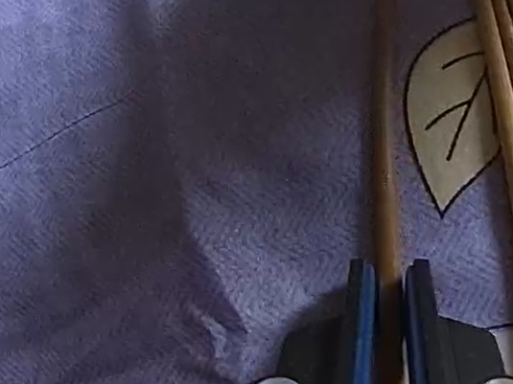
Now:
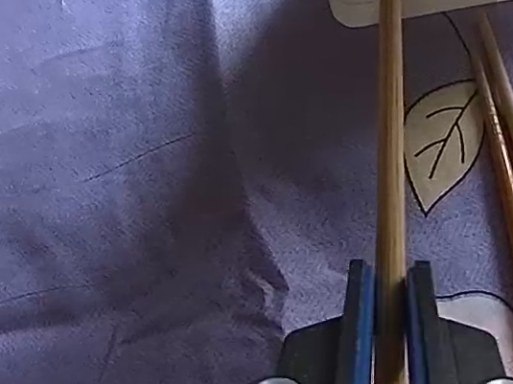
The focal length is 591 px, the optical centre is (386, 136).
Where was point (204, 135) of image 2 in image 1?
[133, 103]
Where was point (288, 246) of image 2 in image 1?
[245, 266]
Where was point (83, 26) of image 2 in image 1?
out of view
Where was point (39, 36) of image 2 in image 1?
out of view
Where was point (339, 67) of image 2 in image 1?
out of view
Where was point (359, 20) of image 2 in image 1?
out of view
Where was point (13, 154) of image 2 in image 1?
out of view
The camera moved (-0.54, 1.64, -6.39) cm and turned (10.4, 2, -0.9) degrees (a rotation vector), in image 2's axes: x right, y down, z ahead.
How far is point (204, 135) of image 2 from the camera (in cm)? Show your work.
Match in image 1: (133, 103)
Lens distortion: too large to triangulate
Depth by eye ~ 20.2 cm
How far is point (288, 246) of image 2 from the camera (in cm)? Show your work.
Match in image 1: (245, 266)
Lens distortion: small
With the camera's turn undone = (245, 266) rotated by (-10.4, -2, 0.9) degrees = (211, 384)
Parallax in y = 384 - 246 = 138 px
Pixels from centre = 384 - 136 = 248 px
Depth = (focal length * move down - pixels from centre * move ahead) / parallax = (591 * 1.64 - 248 * (-6.39)) / 138 = (969.24 - (-1584.72)) / 138 = 2553.96 / 138 = 18.5 cm
